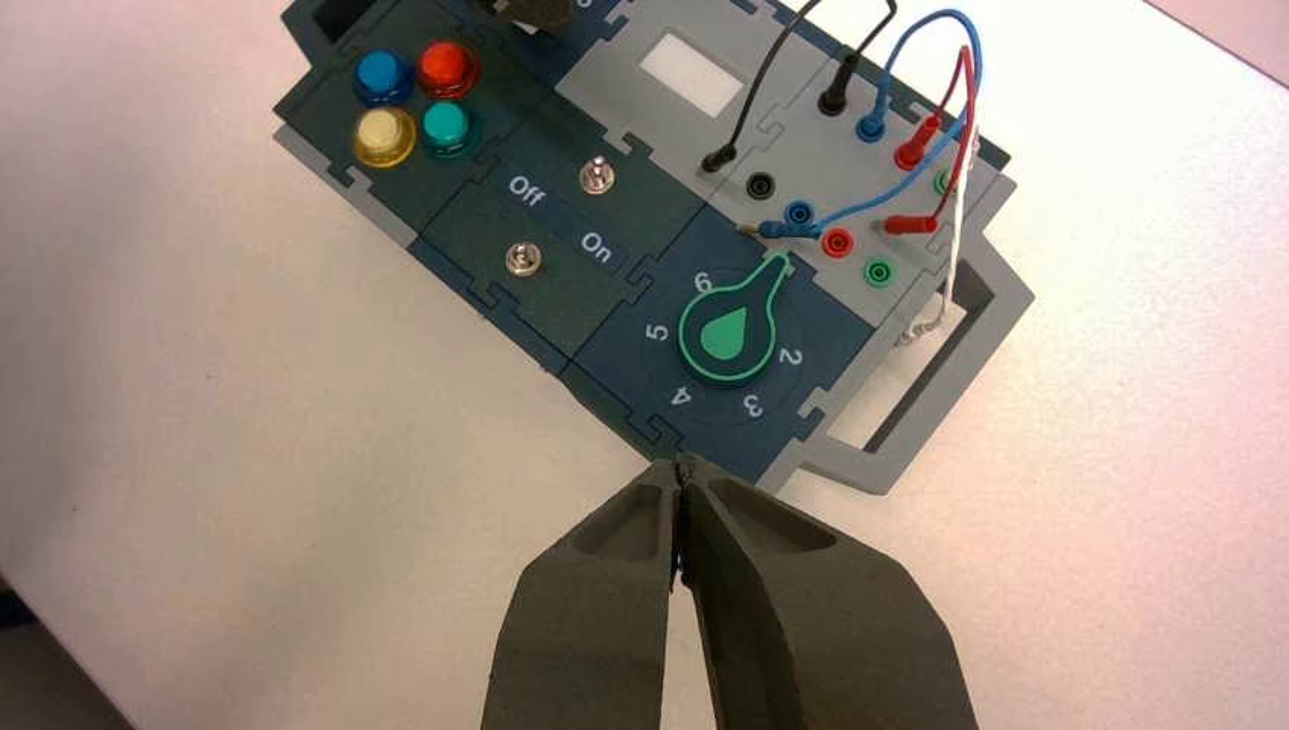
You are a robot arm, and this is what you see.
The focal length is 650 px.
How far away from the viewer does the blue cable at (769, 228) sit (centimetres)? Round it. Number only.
29
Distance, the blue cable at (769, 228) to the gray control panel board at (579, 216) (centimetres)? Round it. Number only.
9
